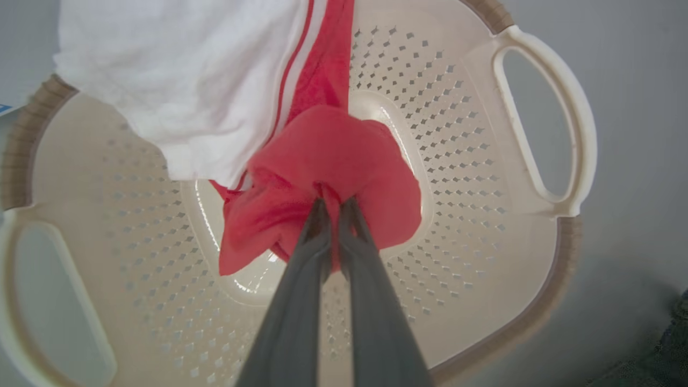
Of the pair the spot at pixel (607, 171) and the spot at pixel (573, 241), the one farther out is the spot at pixel (607, 171).
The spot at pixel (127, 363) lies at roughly 14.9 cm from the camera.
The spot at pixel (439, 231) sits 29.1 cm from the camera.
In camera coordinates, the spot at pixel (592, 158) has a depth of 15.3 cm.
